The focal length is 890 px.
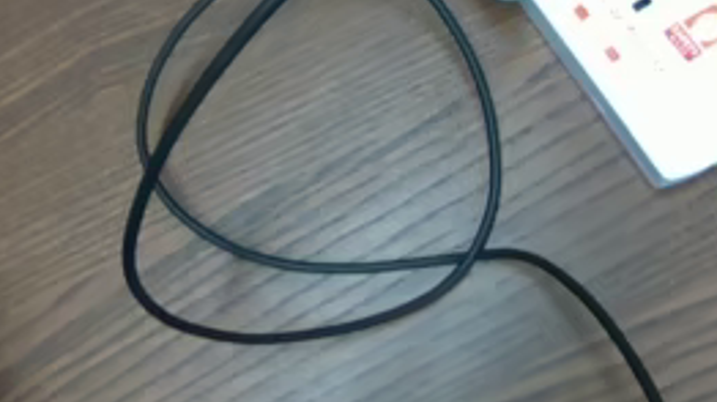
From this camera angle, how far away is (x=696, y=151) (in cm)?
36.9

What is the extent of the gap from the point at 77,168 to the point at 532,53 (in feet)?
0.719

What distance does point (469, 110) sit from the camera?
405mm

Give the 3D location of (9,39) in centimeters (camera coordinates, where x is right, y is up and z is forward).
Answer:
(-17.5, 8.1, 43.7)

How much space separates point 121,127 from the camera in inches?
16.62

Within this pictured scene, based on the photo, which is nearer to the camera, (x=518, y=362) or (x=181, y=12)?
(x=518, y=362)

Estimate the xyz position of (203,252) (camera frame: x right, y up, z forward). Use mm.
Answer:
(-72, -24, 407)

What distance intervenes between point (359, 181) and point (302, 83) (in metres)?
0.055

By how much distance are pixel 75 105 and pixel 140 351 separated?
12.4 cm

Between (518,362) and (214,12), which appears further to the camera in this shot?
(214,12)

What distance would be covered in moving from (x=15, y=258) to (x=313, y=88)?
164 millimetres

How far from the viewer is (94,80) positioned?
428 millimetres

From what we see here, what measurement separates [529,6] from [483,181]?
80mm

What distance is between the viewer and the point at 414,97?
0.409 m

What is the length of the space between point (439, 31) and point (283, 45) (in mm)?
73

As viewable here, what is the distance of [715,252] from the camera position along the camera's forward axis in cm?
38.2

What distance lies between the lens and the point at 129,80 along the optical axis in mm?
426

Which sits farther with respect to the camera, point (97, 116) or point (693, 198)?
point (97, 116)

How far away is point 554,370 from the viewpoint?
0.381 m

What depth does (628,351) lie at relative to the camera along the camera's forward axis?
37.5 centimetres

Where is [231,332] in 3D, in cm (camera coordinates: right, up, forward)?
(-5.7, -5.9, 39.6)
